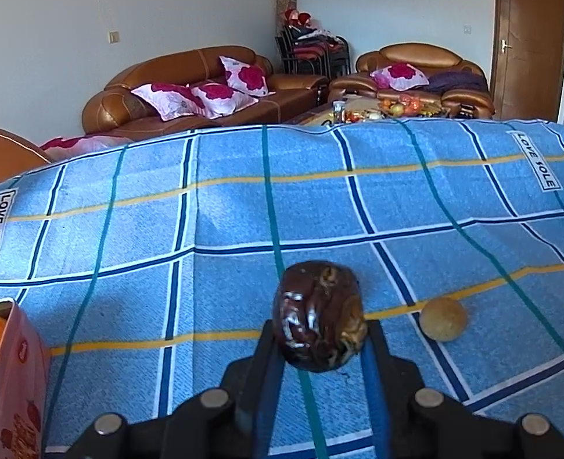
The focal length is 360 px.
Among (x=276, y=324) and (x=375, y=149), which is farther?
(x=375, y=149)

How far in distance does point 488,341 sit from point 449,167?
205 millimetres

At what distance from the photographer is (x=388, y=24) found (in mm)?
3431

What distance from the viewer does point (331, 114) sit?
186.1cm

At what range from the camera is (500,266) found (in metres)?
0.227

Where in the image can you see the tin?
[10,402]

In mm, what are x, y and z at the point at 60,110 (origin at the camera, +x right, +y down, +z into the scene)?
(-1517, -802, 1972)

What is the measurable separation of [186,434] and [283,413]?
0.102m

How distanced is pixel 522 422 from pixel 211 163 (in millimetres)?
319

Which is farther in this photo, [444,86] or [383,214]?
[444,86]

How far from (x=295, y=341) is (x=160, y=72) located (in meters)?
2.733

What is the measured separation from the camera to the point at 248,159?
1.102ft

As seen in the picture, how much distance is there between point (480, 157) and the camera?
0.335 metres

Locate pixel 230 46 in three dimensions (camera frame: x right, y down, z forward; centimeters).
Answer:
(-52.5, -171.7, 302.9)

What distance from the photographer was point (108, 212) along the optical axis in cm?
31.0

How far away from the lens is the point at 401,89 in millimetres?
2873

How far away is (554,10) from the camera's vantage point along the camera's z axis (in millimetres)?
2471

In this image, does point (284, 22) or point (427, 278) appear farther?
point (284, 22)
